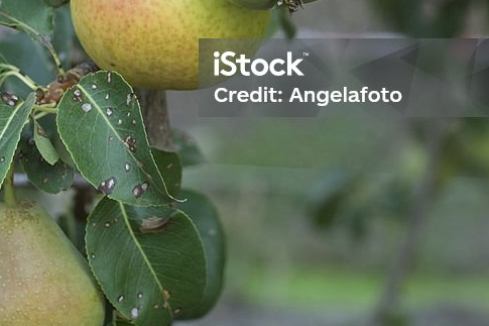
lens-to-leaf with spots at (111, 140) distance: 70.9 cm.
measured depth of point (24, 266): 73.5 cm.
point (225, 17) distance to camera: 70.2 cm.
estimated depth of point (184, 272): 76.2 cm.
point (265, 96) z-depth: 75.6 cm.
